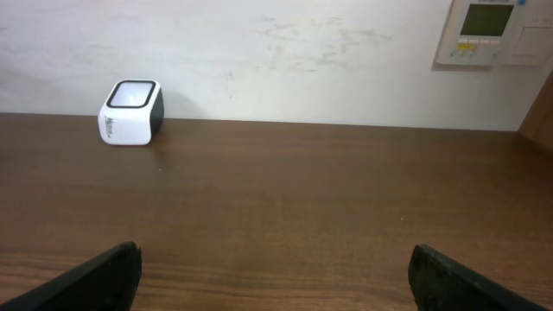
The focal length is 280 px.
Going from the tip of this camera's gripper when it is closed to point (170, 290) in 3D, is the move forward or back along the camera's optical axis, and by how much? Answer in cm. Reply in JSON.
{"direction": "forward", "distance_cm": 17.3}

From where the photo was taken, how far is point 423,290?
86mm

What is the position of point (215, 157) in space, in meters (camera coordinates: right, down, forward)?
(-0.102, 0.005, 0.491)

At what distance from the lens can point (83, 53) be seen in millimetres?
567

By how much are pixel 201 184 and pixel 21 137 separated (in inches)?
15.60

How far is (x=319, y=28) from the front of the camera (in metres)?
0.543

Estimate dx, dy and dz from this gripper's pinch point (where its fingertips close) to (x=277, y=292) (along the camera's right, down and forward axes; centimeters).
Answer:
(0.4, 9.8, 17.6)

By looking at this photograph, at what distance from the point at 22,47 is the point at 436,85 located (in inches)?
34.08

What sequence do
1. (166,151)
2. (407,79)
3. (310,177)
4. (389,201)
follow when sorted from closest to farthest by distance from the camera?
(389,201) < (310,177) < (166,151) < (407,79)

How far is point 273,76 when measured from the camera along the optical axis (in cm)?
59.1

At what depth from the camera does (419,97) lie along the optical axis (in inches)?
24.24

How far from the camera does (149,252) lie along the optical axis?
305 mm

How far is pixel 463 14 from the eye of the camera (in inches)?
20.84

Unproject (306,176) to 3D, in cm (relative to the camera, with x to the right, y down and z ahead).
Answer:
(5.2, 3.5, 44.9)

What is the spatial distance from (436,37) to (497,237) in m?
0.396

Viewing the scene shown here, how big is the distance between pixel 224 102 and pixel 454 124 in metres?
0.533

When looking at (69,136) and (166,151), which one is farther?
(69,136)

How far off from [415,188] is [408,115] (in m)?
0.265

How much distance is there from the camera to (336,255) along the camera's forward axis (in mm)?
312

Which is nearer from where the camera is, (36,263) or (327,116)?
(36,263)

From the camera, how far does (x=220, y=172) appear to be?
0.450 meters

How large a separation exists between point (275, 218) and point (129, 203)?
0.650ft

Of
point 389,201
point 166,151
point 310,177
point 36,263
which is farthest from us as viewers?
point 166,151

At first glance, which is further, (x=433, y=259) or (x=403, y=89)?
(x=403, y=89)

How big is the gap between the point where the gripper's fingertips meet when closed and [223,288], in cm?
20.7

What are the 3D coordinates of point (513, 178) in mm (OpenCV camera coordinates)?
(406, 40, 470)

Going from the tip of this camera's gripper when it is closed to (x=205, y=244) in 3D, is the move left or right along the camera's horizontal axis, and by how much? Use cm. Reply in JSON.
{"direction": "left", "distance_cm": 7.8}
